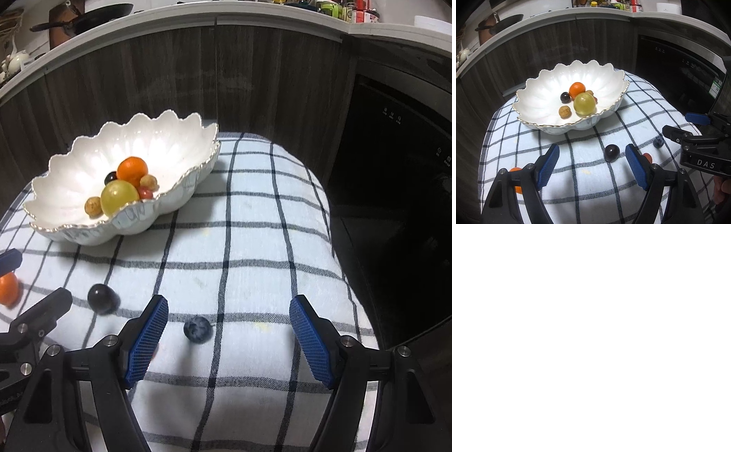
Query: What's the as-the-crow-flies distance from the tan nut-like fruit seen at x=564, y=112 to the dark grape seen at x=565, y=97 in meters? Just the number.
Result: 0.054
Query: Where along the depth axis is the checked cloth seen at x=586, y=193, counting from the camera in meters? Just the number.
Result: 0.127
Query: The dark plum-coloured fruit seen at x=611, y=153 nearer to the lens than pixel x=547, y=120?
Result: Yep
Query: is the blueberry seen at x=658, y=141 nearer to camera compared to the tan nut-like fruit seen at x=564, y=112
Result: Yep
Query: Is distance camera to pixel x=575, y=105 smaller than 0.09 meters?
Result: Nope
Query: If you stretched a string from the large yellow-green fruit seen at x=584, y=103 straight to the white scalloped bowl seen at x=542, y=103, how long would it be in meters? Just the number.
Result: 0.144
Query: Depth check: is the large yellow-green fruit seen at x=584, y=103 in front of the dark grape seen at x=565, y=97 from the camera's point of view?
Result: Yep
